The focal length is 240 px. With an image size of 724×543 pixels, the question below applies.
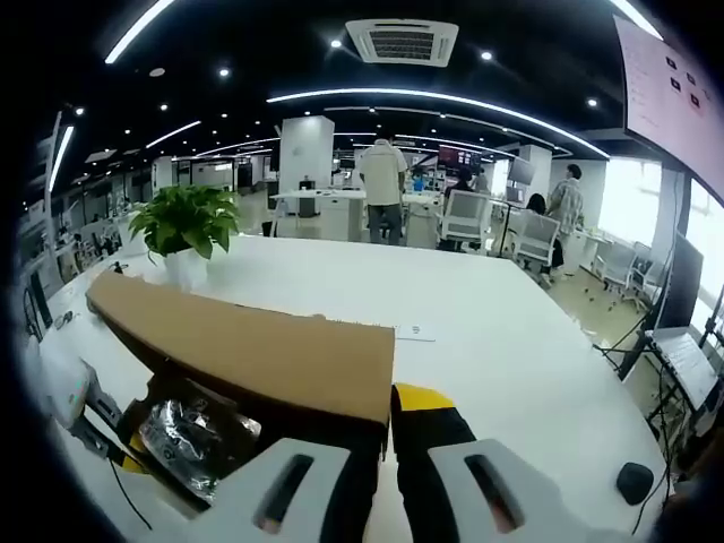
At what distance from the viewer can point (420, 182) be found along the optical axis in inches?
189.38

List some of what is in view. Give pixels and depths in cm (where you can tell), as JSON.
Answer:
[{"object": "potted plant", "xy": [187, 233], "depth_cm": 45.1}, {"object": "pouch", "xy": [192, 437]}, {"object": "lid", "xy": [260, 356]}, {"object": "mouse", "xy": [636, 481]}]

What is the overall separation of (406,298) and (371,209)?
2245 mm

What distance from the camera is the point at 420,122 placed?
476.1 centimetres

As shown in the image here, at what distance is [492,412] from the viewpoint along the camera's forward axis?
0.288 metres

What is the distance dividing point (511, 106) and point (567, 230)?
234.2 cm

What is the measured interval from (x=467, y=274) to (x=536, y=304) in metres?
0.263

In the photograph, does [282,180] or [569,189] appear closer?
[569,189]

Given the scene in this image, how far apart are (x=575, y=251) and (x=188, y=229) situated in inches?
171.38

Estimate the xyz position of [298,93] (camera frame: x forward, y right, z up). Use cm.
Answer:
(285.8, -135.1, 300.0)

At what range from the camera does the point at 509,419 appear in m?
0.272

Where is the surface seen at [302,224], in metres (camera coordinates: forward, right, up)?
(4.311, -1.492, 0.998)

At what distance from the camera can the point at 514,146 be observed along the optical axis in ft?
16.099

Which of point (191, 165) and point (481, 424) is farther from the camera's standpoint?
point (191, 165)

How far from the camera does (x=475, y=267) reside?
2.772ft

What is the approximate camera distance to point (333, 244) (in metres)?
0.964

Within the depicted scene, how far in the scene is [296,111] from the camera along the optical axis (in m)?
3.897

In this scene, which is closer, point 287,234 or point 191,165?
point 287,234
